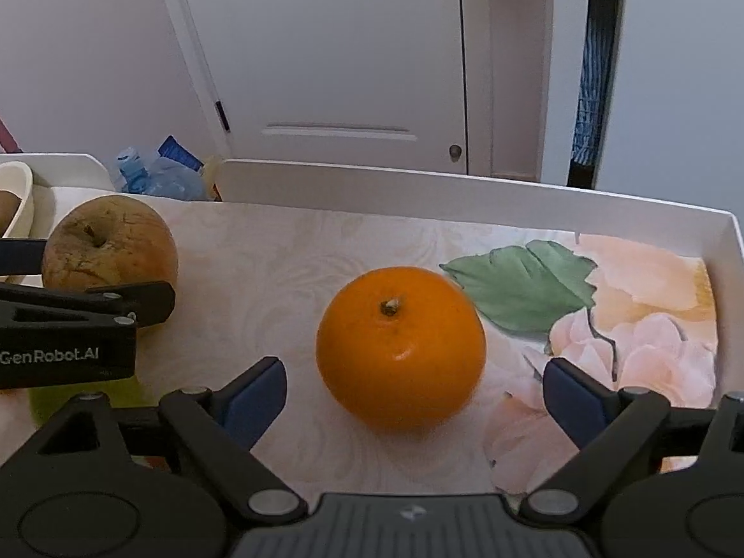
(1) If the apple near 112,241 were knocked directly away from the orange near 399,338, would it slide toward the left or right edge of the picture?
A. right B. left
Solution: B. left
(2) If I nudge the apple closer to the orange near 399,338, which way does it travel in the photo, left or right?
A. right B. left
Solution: A. right
